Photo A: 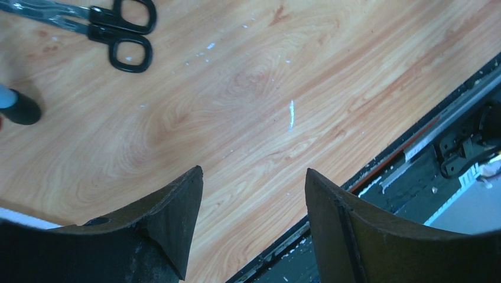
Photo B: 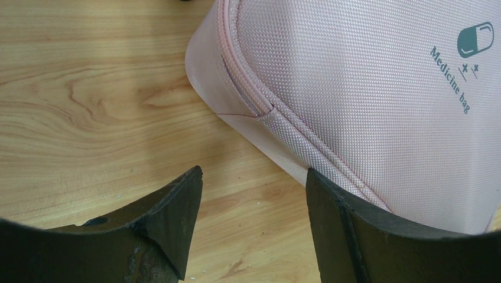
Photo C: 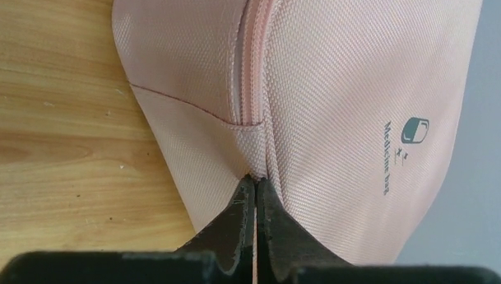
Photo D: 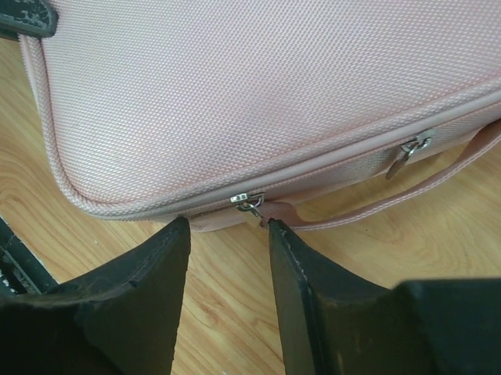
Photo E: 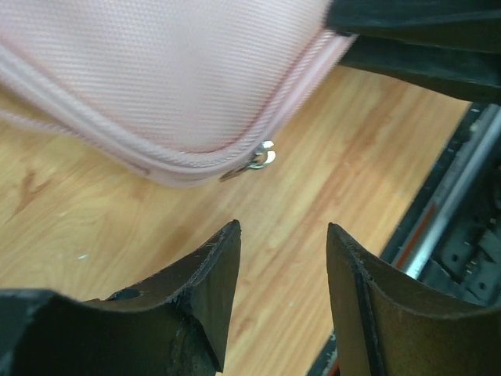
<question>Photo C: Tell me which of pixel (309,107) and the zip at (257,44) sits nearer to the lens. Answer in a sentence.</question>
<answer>The nearer one is the zip at (257,44).</answer>
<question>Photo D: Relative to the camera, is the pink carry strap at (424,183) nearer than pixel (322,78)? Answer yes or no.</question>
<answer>no</answer>
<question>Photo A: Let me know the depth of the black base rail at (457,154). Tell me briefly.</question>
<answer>Approximately 36.9 cm.</answer>
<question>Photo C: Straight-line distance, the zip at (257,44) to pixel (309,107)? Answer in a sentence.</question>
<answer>It's about 3.8 cm.</answer>
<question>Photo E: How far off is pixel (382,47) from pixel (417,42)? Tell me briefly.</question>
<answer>Best guess: 2.2 cm.</answer>
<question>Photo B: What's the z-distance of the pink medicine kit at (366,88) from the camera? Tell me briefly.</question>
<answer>Looks like 13.4 cm.</answer>
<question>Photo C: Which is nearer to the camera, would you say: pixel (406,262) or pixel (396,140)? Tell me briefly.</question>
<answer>Going with pixel (396,140).</answer>
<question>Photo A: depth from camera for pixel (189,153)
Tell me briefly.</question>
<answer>Roughly 24.1 cm from the viewpoint.</answer>
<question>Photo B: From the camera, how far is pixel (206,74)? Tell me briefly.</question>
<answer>Around 14.5 cm.</answer>
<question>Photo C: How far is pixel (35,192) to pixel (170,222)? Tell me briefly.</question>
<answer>Best guess: 8.5 cm.</answer>
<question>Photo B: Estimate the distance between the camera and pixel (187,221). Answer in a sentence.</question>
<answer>It's 11.5 cm away.</answer>
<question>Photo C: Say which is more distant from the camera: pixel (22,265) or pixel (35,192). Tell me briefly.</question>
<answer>pixel (35,192)</answer>
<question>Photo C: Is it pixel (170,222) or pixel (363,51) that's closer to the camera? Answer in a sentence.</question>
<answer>Pixel (363,51) is closer to the camera.</answer>
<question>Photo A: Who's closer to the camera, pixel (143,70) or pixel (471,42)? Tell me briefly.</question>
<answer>Should be pixel (143,70).</answer>
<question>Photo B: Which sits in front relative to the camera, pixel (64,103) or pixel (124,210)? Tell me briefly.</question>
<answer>Pixel (124,210), I think.</answer>
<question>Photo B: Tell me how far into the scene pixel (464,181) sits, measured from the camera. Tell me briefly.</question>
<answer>Maybe 17.5 cm.</answer>
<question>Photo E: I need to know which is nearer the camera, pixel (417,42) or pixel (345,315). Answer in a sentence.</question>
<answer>Pretty sure it's pixel (345,315).</answer>
